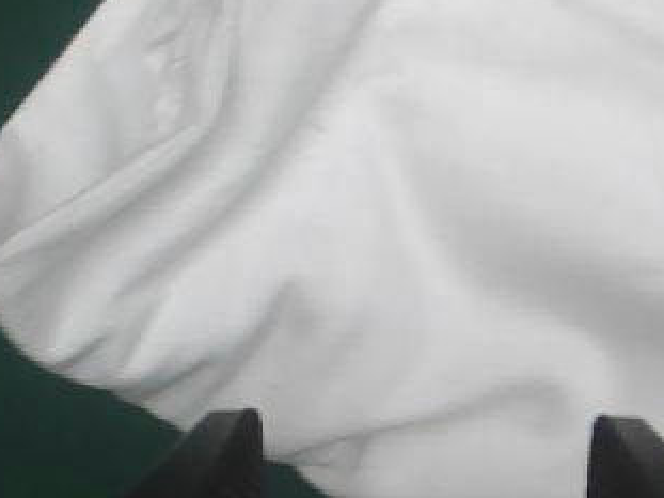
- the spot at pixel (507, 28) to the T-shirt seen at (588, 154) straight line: 4 cm
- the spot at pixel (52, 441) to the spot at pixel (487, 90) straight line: 17 cm
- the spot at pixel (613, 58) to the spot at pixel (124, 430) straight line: 17 cm
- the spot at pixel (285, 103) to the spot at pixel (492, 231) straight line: 6 cm
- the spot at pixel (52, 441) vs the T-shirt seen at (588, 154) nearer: the T-shirt seen at (588, 154)
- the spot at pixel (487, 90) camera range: 24 cm
